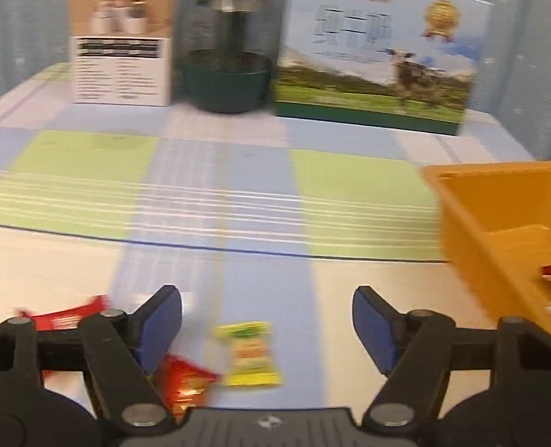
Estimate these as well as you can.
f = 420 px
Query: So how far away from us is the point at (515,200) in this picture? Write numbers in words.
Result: thirty-eight centimetres
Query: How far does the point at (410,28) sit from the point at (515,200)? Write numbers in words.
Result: twenty-six centimetres
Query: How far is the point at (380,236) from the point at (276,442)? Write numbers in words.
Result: thirty-three centimetres
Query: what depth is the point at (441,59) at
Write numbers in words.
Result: fifty-one centimetres
